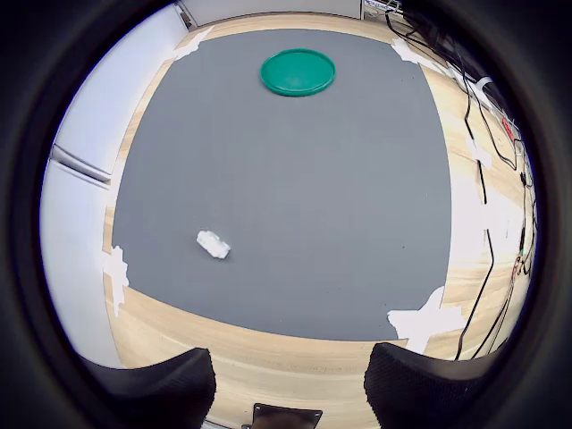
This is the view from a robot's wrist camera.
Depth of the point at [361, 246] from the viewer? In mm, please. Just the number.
209
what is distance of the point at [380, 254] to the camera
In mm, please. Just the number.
206
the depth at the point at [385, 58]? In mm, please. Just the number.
230
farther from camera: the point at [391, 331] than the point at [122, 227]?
Nope
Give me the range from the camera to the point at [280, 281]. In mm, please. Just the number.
213
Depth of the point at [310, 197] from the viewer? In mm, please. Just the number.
219
